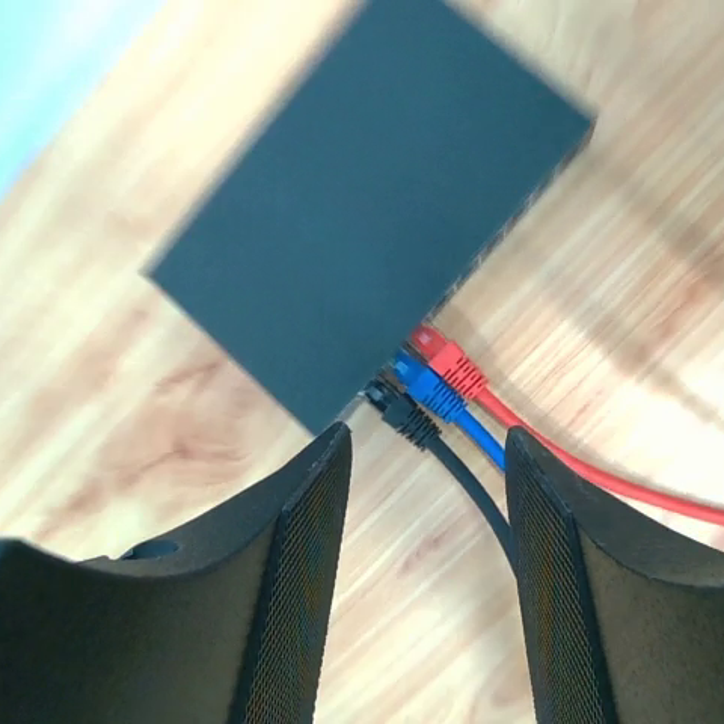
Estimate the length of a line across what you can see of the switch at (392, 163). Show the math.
Physical span ≈ 15.5 cm
Opposite edges: (225, 349), (499, 44)
Span in pixels = √((499 - 225)² + (349 - 44)²) = 410 px
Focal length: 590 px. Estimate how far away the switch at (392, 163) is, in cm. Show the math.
Distance = focal length · physical span / span in pixels = 590 · 15.5 / 410 = 22.3 cm
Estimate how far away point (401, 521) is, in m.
0.249
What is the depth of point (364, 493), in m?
0.252
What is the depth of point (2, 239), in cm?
27.7
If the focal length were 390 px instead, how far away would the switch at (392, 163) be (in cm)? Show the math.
Distance = focal length · physical span / span in pixels = 390 · 15.5 / 410 = 14.7 cm
